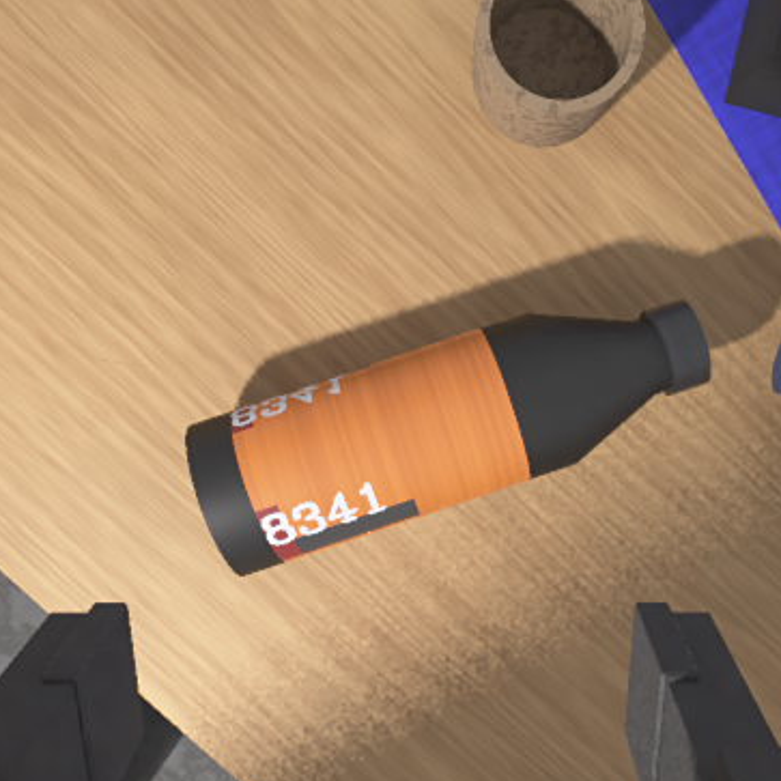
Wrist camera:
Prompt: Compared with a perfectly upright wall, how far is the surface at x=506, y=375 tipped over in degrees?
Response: 70

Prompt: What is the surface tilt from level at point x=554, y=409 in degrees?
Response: 12

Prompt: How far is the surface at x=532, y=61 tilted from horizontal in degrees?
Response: 0

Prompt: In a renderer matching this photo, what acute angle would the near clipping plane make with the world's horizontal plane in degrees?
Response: 2

